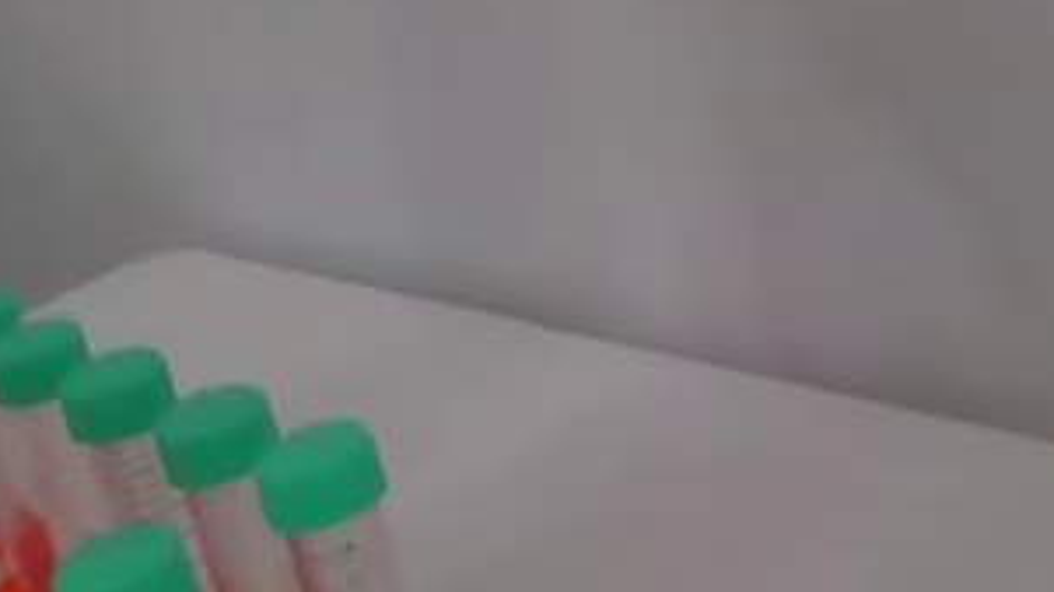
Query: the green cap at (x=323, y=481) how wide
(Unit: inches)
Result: 0.8
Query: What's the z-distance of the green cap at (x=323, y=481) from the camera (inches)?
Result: 13.7
